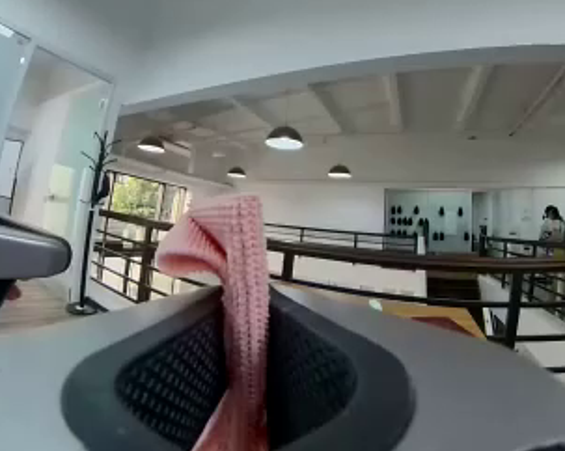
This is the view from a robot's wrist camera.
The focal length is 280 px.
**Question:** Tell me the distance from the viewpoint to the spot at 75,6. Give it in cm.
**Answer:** 172.7 centimetres.

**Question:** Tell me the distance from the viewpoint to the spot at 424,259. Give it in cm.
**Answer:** 145.8 centimetres.

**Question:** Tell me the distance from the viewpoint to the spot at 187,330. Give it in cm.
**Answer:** 8.0 centimetres.

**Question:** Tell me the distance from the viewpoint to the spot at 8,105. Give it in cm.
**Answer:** 155.7 centimetres.

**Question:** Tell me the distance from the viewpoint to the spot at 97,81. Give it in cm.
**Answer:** 229.3 centimetres.

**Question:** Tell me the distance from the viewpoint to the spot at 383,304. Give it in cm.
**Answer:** 134.5 centimetres.

